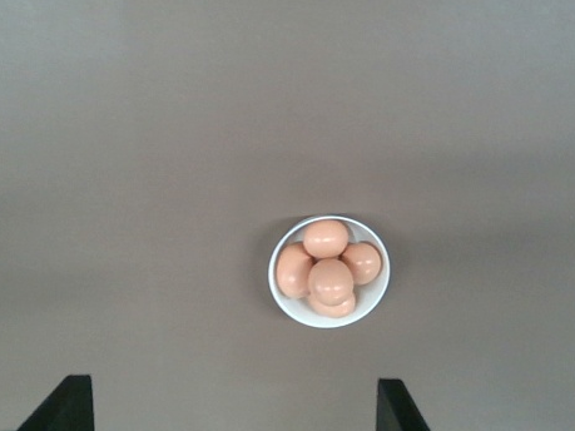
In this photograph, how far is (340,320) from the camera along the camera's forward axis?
0.49 meters

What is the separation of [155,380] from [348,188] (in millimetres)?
310

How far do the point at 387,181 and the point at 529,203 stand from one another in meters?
0.15

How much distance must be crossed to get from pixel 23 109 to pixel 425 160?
40.3 cm

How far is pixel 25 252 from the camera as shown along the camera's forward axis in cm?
50.3

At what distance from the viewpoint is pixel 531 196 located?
51.4cm

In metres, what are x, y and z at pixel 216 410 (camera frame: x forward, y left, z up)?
(0.569, 0.084, -0.230)

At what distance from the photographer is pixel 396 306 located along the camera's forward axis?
54.2 centimetres

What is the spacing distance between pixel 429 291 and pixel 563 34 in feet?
0.94

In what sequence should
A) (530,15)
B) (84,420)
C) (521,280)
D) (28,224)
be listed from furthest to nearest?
(521,280), (28,224), (530,15), (84,420)

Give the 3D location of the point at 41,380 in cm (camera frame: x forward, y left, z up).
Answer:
(54.6, 28.3, -19.0)

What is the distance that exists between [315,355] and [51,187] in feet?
1.11

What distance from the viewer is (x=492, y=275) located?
537 mm

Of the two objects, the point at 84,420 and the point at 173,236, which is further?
the point at 173,236

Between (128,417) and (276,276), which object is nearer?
(276,276)

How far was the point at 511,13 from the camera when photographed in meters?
0.46

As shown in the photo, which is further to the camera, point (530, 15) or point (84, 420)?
point (530, 15)

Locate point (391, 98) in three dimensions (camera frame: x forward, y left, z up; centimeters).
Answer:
(47.8, -10.2, 11.5)

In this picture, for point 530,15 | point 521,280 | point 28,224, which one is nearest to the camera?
point 530,15

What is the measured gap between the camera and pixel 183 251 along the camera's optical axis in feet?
1.68

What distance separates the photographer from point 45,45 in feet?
1.47

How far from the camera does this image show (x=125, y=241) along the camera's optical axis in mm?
505

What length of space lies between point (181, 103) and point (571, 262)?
0.45 m
